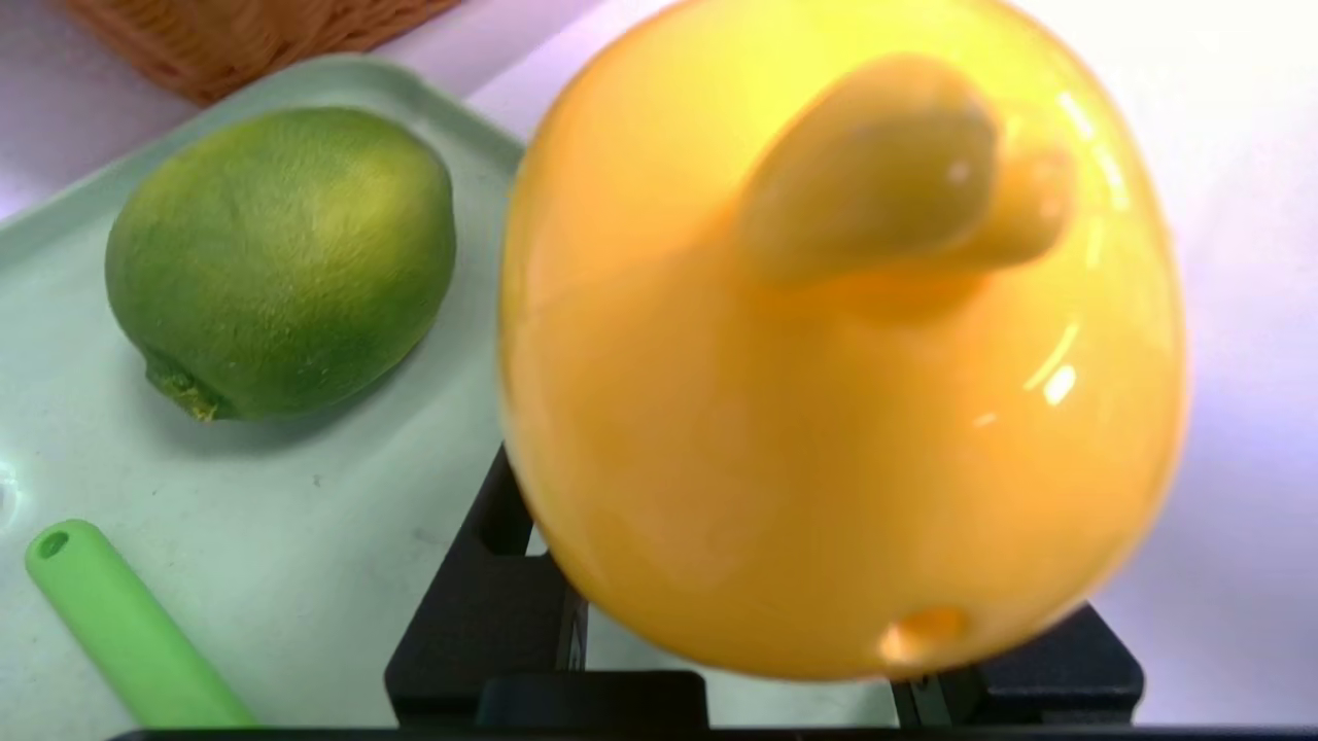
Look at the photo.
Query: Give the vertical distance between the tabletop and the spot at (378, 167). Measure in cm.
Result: 6.0 cm
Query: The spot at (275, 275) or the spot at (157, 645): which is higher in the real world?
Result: the spot at (275, 275)
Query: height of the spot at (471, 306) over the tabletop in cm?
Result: 0.0 cm
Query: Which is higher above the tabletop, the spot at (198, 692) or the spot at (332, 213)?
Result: the spot at (332, 213)
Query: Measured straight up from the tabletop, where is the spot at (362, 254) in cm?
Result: 5.5 cm
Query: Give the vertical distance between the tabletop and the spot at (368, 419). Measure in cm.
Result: 0.0 cm
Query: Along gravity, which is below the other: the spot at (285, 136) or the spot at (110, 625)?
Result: the spot at (110, 625)
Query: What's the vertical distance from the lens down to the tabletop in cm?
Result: 17.5 cm
